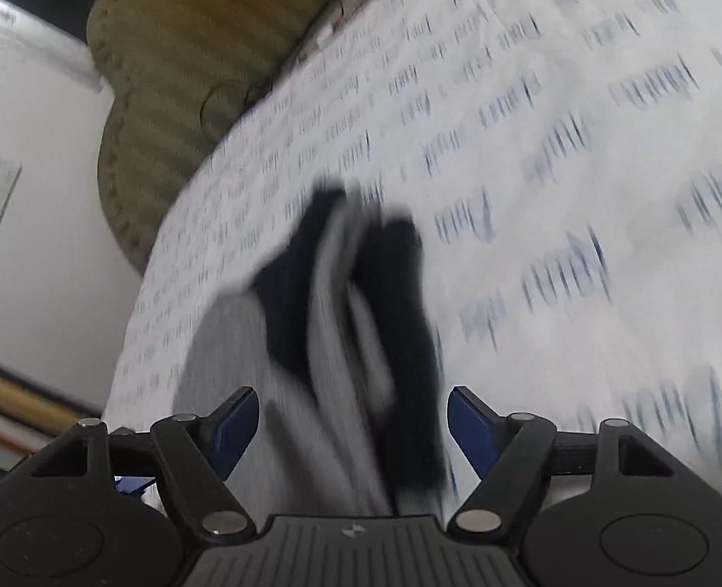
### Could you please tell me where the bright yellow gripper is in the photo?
The gripper at the bottom of the photo is actually mostly black, not bright yellow.

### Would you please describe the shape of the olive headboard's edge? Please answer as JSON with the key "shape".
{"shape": "curved and wavy"}

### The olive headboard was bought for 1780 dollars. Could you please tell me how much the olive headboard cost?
The olive headboard cost 1780 dollars.

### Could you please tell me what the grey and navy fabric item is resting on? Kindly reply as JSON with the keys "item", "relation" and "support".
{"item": "grey and navy fabric item", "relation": "on", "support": "white sheet with blue print"}

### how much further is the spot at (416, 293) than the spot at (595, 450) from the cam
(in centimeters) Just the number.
12.6

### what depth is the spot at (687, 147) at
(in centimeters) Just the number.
11.8

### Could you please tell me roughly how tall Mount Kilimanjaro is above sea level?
Mount Kilimanjaro rises about 5,895 metres above sea level.

